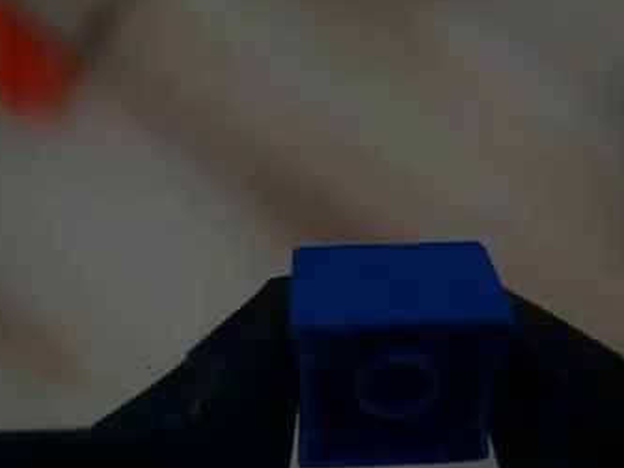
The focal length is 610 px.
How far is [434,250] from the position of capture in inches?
3.60

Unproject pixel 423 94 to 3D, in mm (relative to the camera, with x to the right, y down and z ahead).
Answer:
(54, -68, 288)

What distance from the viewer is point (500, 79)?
28.7 centimetres

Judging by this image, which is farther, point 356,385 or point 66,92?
point 66,92

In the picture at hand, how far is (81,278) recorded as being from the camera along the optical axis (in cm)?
30.0

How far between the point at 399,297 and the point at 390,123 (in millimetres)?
217

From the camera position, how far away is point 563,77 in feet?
0.937

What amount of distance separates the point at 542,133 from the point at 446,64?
5.8cm

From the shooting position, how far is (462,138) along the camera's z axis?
289 millimetres

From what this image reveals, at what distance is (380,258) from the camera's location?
9.0cm

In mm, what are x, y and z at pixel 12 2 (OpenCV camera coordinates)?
(-140, -108, 281)

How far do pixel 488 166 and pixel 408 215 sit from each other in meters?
0.046

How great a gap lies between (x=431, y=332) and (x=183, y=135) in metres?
0.234

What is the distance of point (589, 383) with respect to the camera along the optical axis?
0.068 meters

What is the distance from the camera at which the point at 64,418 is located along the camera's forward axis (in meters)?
0.306

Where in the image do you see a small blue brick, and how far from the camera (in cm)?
(397, 310), 8.2 cm
